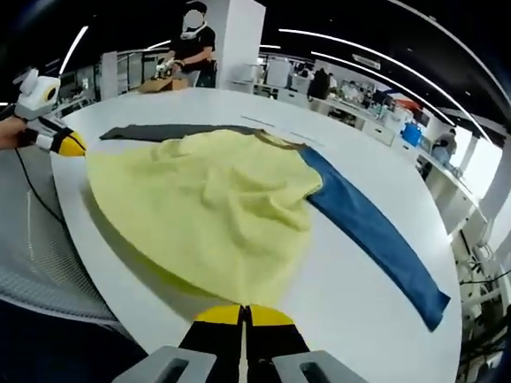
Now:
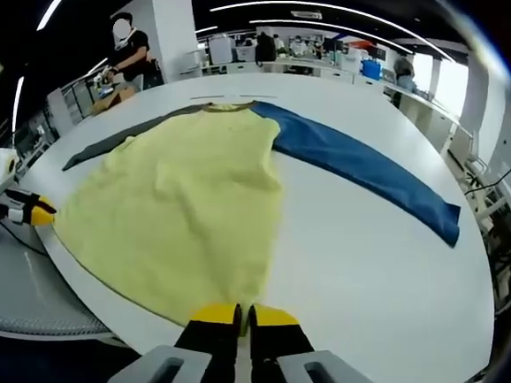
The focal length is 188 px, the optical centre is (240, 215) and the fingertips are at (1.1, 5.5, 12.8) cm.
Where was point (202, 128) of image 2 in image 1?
[252, 154]
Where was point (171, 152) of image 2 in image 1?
[222, 167]
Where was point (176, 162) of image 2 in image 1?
[225, 177]
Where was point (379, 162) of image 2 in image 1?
[395, 241]
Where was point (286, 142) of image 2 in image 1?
[323, 199]
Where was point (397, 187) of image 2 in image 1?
[402, 268]
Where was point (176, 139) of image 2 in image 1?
[227, 155]
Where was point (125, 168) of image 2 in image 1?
[175, 165]
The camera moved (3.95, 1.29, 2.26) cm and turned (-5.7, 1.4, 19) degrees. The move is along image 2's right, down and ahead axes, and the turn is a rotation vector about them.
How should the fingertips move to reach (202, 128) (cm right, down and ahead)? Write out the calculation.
Same point in image 1: (252, 154)
Lens distortion: too large to triangulate
Depth ≈ 28.1 cm
Right of the camera ≈ -6.4 cm
Down from the camera ≈ -14.4 cm
Offset = (right, down, depth) - fingertips = (-6.4, -14.4, 28.1) - (1.1, 5.5, 12.8) = (-7.5, -19.9, 15.3) cm
Between the fingers? no
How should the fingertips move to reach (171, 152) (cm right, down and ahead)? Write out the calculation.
Same point in image 1: (222, 167)
Lens distortion: too large to triangulate
Depth ≈ 24.6 cm
Right of the camera ≈ -9.9 cm
Down from the camera ≈ -9.1 cm
Offset = (right, down, depth) - fingertips = (-9.9, -9.1, 24.6) - (1.1, 5.5, 12.8) = (-11.0, -14.6, 11.8) cm
Between the fingers? no
